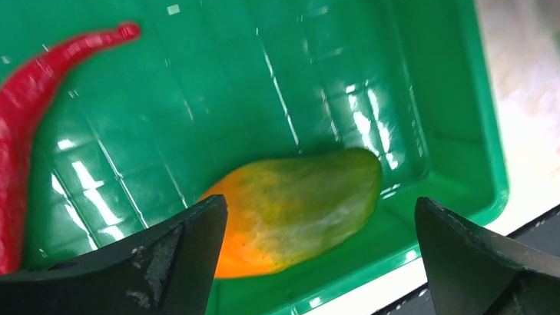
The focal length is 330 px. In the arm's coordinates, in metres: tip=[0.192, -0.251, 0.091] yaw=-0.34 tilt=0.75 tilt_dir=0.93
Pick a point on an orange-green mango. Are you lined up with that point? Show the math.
Orange-green mango: pixel (294, 209)
Spot straight below the gripper: (299, 186)
Error right in the image ≈ -0.004 m
Error up in the image ≈ -0.012 m
Image right, in the arm's axes = (cos(yaw), sin(yaw)) = (cos(-0.34), sin(-0.34)) = (0.943, -0.333)
Image up, in the arm's axes = (-sin(yaw), cos(yaw)) = (0.333, 0.943)
Move = error right × image right + error up × image up = -0.004 × (0.943, -0.333) + (-0.012) × (0.333, 0.943) = (-0.008, -0.010) m
New position = tip + move = (0.192, -0.251) + (-0.008, -0.010) = (0.184, -0.261) m
Length of the move = √((-0.008)² + (-0.010)²) = 0.013 m
Lined up (within 0.02 m)? 0.013 < 0.02, so yes
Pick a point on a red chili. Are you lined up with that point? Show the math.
Red chili: pixel (21, 124)
Spot straight below the gripper: (299, 186)
Error right in the image ≈ -0.137 m
Error up in the image ≈ 0.035 m
Image right, in the arm's axes = (cos(yaw), sin(yaw)) = (cos(-0.34), sin(-0.34)) = (0.943, -0.333)
Image up, in the arm's axes = (-sin(yaw), cos(yaw)) = (0.333, 0.943)
Move = error right × image right + error up × image up = -0.137 × (0.943, -0.333) + 0.035 × (0.333, 0.943) = (-0.118, 0.079) m
New position = tip + move = (0.192, -0.251) + (-0.118, 0.079) = (0.074, -0.172) m
Length of the move = √((-0.118)² + 0.079²) = 0.142 m
Lined up (within 0.02 m)? 0.142 ≥ 0.02, so no
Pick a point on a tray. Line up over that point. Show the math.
Tray: pixel (448, 94)
Spot straight below the gripper: (299, 186)
Error right in the image ≈ 0.092 m
Error up in the image ≈ 0.053 m
Image right, in the arm's axes = (cos(yaw), sin(yaw)) = (cos(-0.34), sin(-0.34)) = (0.943, -0.333)
Image up, in the arm's axes = (-sin(yaw), cos(yaw)) = (0.333, 0.943)
Move = error right × image right + error up × image up = 0.092 × (0.943, -0.333) + 0.053 × (0.333, 0.943) = (0.104, 0.019) m
New position = tip + move = (0.192, -0.251) + (0.104, 0.019) = (0.296, -0.232) m
Length of the move = √(0.104² + 0.019²) = 0.106 m
Lined up to begin with (within 0.02 m)? 0.106 ≥ 0.02, so no
